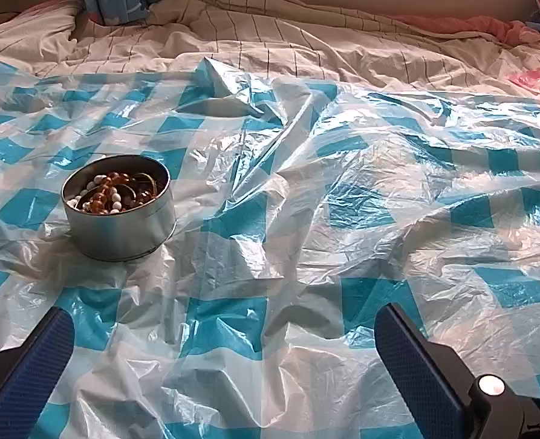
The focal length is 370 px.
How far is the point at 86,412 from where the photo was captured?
0.517 feet

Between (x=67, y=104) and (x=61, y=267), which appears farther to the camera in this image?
(x=67, y=104)

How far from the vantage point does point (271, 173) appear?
1.255 ft

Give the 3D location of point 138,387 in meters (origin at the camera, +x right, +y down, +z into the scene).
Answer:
(-0.068, 0.092, 0.178)

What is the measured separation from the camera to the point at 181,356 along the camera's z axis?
0.716 ft

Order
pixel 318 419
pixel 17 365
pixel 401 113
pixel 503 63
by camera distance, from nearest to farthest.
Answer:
pixel 17 365
pixel 318 419
pixel 401 113
pixel 503 63

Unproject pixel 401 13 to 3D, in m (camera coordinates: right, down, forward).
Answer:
(0.435, -0.642, 0.998)

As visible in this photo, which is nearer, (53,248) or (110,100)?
(53,248)

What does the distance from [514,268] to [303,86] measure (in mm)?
420

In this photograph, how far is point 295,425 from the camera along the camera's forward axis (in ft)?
0.545

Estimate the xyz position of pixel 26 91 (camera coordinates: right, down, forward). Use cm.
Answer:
(-43.9, -23.6, 54.3)

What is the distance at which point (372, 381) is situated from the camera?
19.1cm

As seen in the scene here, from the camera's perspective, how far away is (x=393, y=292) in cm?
25.3

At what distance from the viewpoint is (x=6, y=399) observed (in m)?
0.059

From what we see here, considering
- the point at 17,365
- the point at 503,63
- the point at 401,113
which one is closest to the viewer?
the point at 17,365

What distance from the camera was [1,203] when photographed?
1.009 ft

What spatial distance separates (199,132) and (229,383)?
349 millimetres

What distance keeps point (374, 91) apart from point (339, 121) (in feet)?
0.531

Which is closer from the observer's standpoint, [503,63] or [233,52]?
[233,52]

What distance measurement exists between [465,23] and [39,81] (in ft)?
3.953

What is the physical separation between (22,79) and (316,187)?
63.8cm

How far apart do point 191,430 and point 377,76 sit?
0.731 meters

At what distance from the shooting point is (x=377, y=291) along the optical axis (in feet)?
0.827
